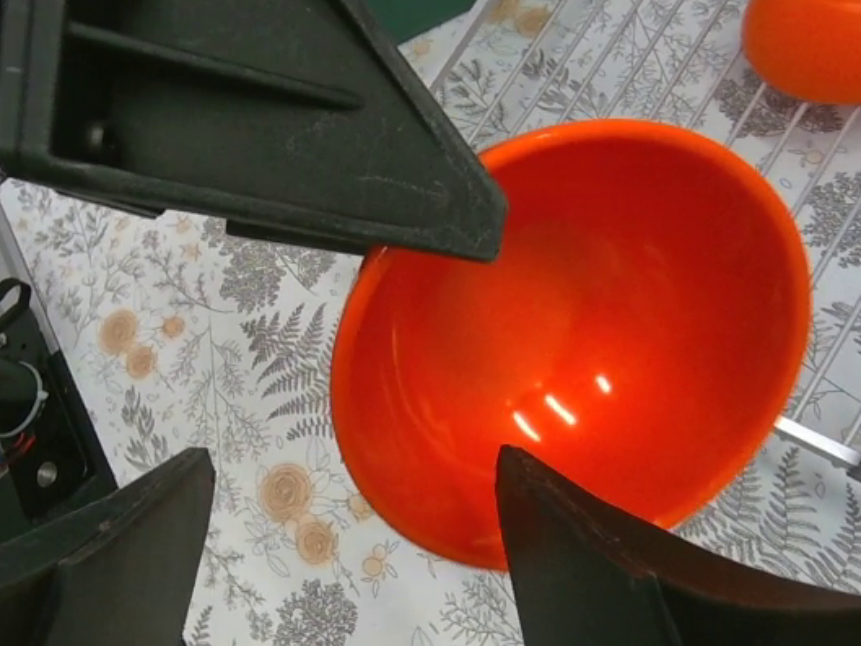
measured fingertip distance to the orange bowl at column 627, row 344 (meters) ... 0.085
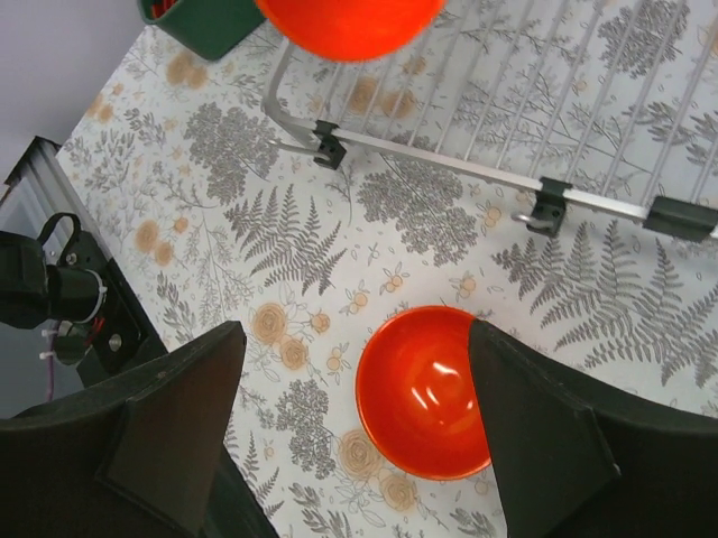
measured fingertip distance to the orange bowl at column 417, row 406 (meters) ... 0.190
